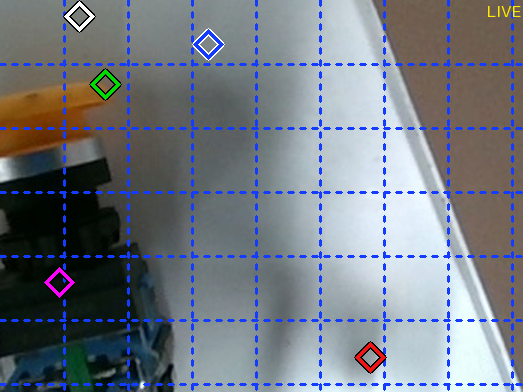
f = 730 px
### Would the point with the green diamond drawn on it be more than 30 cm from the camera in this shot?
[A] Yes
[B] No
B

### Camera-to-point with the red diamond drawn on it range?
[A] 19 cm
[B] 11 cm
A

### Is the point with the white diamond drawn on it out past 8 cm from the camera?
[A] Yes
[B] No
A

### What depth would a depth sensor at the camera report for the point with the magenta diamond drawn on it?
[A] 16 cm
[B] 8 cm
A

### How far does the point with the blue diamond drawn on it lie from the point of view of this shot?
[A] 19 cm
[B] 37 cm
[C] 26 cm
A

